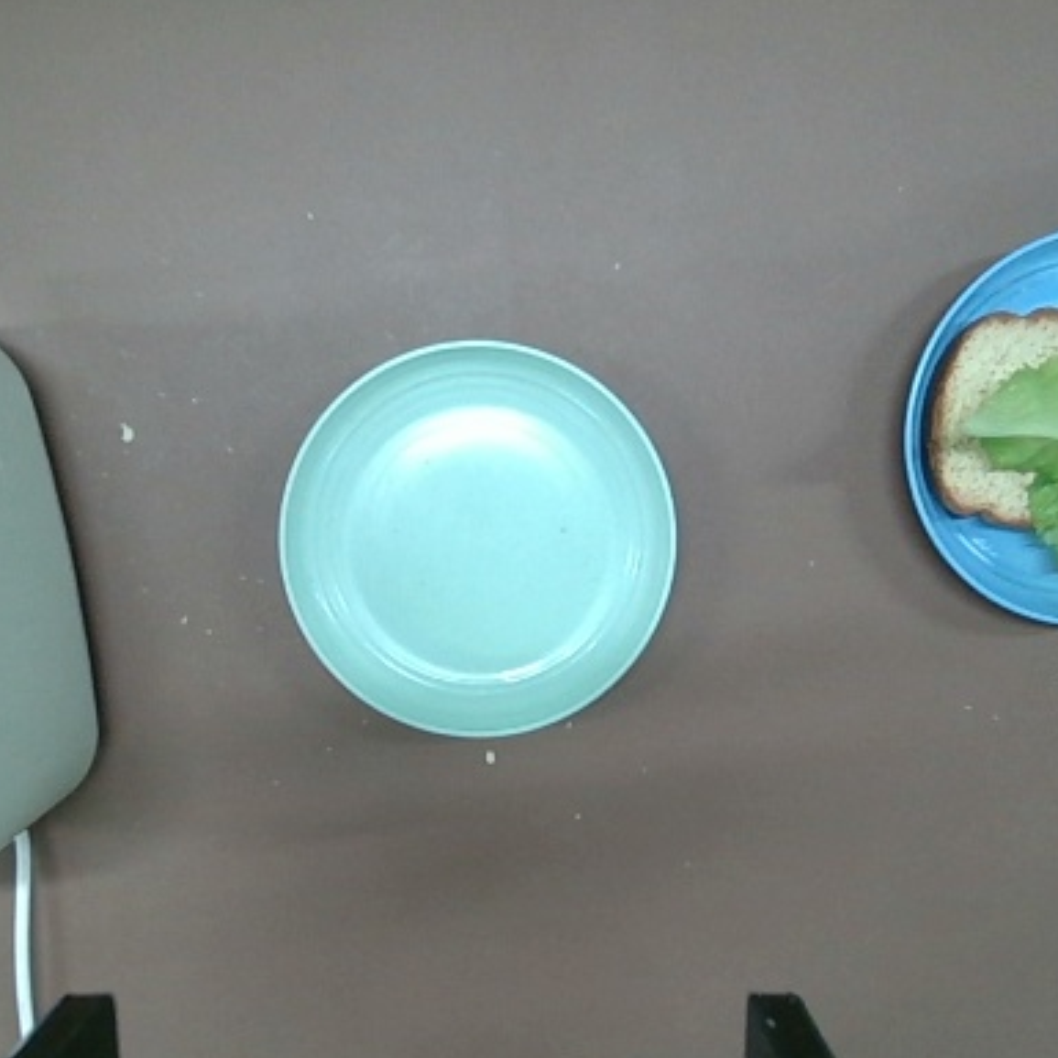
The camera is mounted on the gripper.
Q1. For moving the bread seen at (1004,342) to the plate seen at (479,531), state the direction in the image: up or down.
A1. down

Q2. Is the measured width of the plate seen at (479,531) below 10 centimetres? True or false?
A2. false

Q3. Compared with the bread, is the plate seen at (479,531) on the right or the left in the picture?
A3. left

